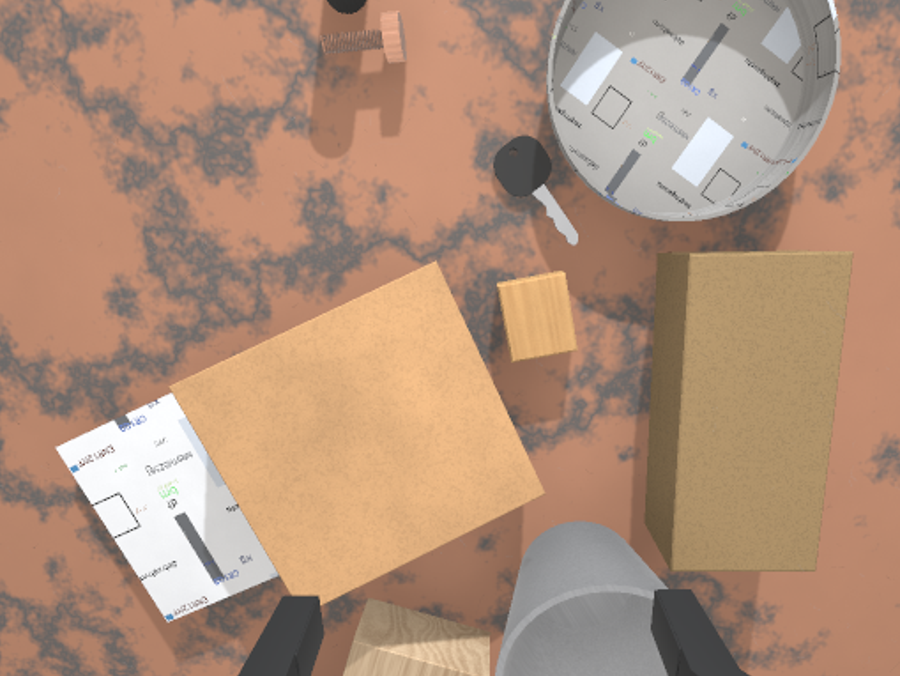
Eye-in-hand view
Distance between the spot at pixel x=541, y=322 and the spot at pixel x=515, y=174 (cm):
7.0
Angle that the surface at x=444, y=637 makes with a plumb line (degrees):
0
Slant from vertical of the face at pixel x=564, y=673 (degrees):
11
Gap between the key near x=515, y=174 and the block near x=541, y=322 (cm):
1.3
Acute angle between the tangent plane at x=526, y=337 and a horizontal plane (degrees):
0
